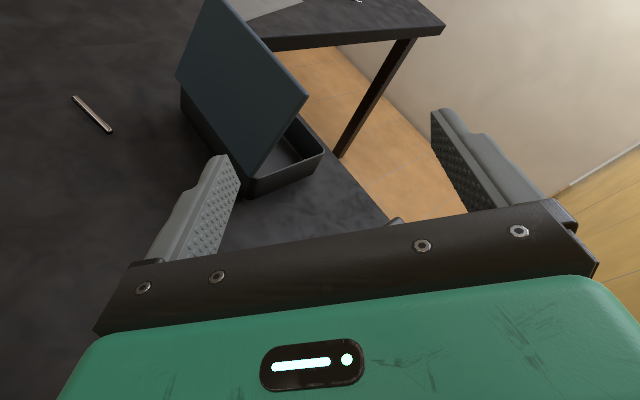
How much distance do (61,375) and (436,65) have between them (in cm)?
199.3

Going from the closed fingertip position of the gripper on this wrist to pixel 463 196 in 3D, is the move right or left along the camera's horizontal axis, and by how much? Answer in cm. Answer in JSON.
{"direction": "right", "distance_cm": 5.2}

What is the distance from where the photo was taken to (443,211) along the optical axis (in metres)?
1.68

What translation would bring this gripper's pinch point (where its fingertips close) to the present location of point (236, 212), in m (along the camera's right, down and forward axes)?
(-0.106, 0.041, 0.217)

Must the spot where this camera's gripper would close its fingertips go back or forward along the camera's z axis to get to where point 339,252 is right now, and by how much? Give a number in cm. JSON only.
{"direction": "back", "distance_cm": 8.7}

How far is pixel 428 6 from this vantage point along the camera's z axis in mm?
1704

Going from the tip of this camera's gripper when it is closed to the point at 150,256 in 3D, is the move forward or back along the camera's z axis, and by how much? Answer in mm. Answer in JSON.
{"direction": "back", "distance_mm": 52}

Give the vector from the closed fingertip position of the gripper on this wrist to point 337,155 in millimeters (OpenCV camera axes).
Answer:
(84, -198, 1409)

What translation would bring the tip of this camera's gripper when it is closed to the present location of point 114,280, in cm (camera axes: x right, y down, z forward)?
(-19.8, 10.2, 13.1)

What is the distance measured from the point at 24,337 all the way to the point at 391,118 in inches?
78.22

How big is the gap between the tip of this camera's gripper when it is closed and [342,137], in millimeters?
1370

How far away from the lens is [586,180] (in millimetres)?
1447

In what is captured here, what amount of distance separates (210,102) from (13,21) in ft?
1.04

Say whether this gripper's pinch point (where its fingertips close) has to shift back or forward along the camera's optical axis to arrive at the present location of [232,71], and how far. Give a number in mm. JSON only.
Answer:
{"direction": "forward", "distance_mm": 170}

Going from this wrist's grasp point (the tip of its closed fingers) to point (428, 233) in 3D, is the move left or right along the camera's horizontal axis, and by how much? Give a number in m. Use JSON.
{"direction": "right", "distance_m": 0.022}

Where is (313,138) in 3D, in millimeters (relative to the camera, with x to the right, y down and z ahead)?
(-9, -85, 432)

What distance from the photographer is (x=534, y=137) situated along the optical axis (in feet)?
5.16

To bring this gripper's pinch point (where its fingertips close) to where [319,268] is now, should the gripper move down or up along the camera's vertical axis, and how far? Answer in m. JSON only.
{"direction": "down", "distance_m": 0.042}

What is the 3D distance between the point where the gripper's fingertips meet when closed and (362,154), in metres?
1.57

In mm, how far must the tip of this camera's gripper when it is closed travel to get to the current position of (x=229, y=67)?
231
